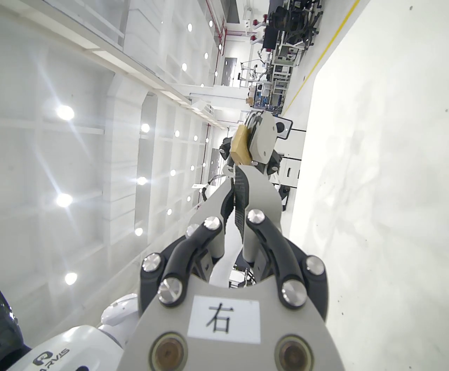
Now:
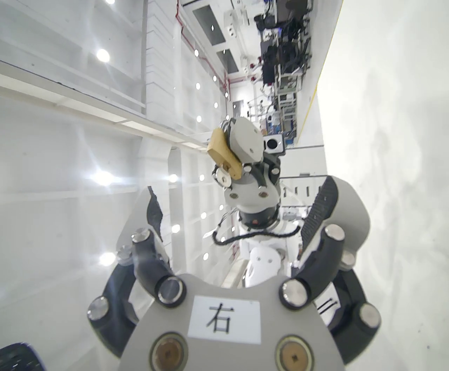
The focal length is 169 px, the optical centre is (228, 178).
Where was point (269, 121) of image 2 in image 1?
[259, 90]
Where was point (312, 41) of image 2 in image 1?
[323, 16]
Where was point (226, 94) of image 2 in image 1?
[220, 46]
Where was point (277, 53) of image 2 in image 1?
[285, 18]
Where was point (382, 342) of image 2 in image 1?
hidden
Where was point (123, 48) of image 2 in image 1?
out of view
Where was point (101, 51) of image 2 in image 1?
out of view
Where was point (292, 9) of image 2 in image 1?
out of view
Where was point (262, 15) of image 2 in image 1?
out of view
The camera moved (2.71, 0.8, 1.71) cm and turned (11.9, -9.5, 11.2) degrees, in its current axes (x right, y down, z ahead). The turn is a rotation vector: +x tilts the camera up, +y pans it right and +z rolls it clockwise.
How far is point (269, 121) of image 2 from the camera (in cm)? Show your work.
Match in image 1: (259, 90)
Lens distortion: small
Without the rotation = (259, 90) rotated by (-11.9, 9.5, -11.2) degrees = (271, 122)
Disparity in x = 271 - 269 = 2 px, too small to triangulate
Depth ~ 601.4 cm
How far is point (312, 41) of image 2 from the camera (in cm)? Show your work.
Match in image 1: (323, 16)
Lens distortion: too large to triangulate
Depth ~ 351.3 cm
